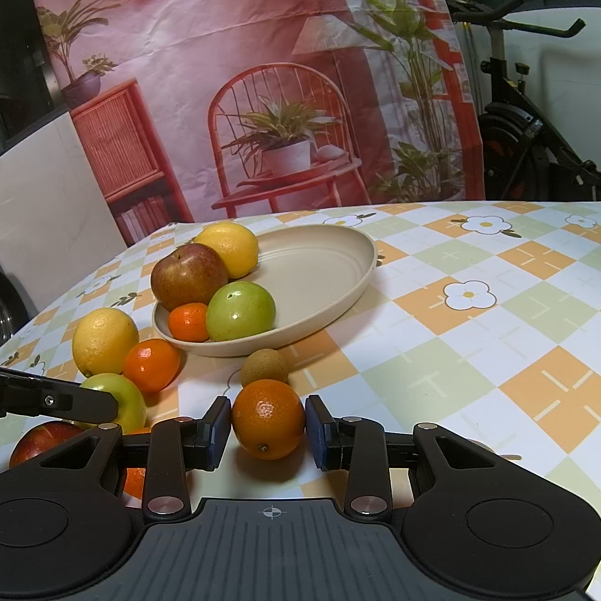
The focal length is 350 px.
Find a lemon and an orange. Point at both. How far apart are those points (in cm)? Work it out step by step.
Lemon: at (233, 241), depth ≈ 31.9 cm
Orange: at (266, 409), depth ≈ 13.3 cm
Gap across the image ≈ 11.6 cm
Depth gap = 31.9 − 13.3 = 18.6 cm
Total distance = √(gap across the image² + depth gap²) = √(11.6² + 18.6²) = 21.9 cm
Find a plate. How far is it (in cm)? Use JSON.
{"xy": [315, 270], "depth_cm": 30.7}
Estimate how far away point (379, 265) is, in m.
0.293
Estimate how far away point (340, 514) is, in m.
0.052
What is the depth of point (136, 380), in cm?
22.7
